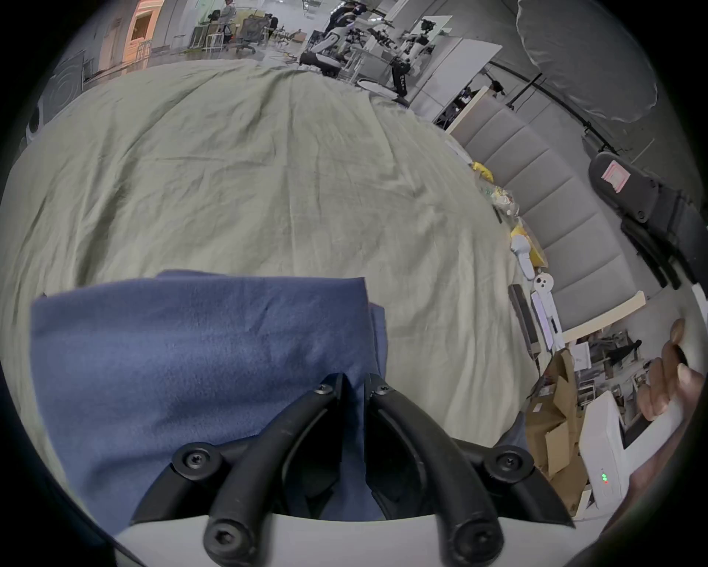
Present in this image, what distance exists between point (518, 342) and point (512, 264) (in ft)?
0.73

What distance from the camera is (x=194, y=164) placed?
6.02 inches

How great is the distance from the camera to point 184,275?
117 millimetres

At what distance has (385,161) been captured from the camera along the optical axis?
325 mm

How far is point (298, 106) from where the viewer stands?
30.0cm

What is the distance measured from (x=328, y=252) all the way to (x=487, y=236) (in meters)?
0.41

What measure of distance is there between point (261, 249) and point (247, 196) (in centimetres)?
6.2

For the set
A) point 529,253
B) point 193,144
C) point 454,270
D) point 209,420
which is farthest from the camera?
point 529,253

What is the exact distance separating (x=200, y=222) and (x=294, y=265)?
9.0cm

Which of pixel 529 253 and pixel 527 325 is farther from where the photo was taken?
pixel 529 253

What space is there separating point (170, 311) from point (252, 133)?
246mm

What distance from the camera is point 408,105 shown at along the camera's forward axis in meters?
2.01

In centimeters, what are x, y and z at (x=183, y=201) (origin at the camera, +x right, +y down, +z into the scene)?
(-15.0, -7.3, 13.5)

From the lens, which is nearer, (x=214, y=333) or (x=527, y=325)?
(x=214, y=333)

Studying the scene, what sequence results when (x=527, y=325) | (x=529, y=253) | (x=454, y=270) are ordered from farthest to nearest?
1. (x=529, y=253)
2. (x=527, y=325)
3. (x=454, y=270)

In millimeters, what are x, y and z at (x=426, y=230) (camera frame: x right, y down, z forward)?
(102, -75, 279)

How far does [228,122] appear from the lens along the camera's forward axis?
0.657 feet

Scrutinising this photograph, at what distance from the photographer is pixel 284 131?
0.24m

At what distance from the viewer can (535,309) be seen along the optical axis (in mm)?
407

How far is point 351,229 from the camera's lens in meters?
0.21

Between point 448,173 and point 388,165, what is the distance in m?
0.26

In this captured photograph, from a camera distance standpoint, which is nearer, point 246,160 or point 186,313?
point 186,313

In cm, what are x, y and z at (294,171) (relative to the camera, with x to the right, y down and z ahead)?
(-6.8, -12.9, 21.0)
